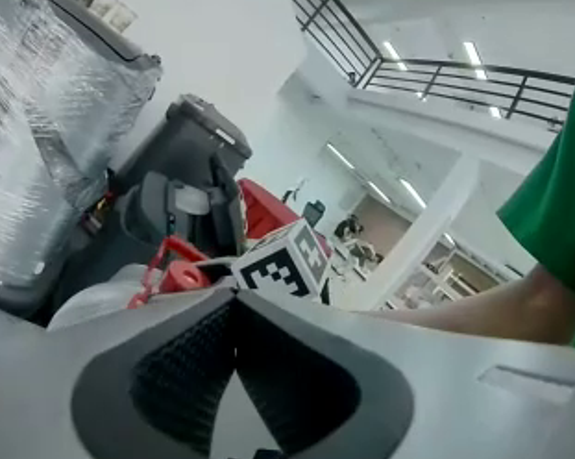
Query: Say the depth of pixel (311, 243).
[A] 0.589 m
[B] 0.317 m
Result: [B] 0.317 m
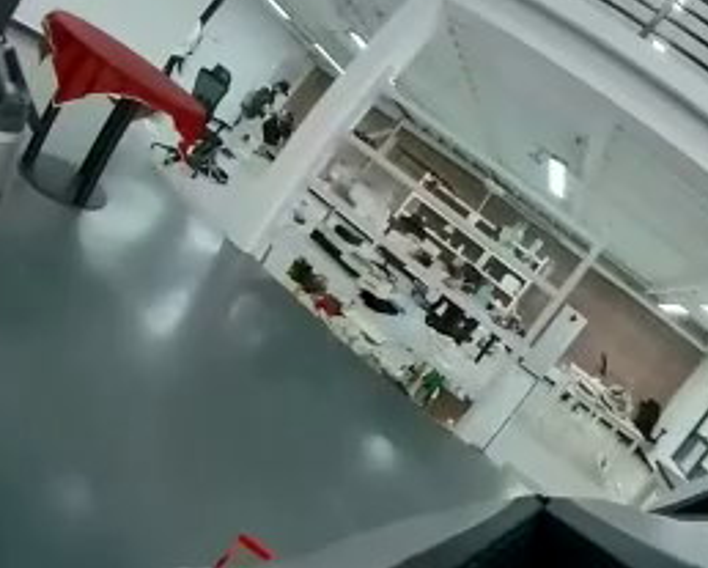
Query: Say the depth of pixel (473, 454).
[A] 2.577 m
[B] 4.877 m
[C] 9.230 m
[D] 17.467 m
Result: [A] 2.577 m
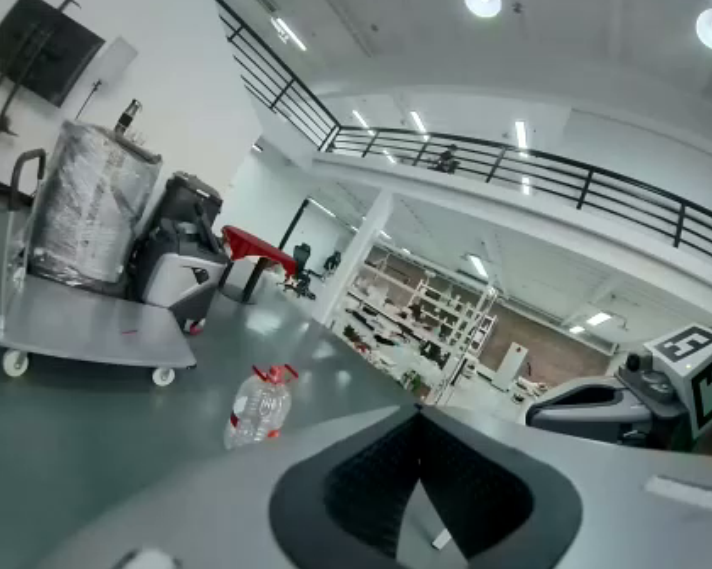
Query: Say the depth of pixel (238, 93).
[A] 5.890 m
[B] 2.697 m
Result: [B] 2.697 m
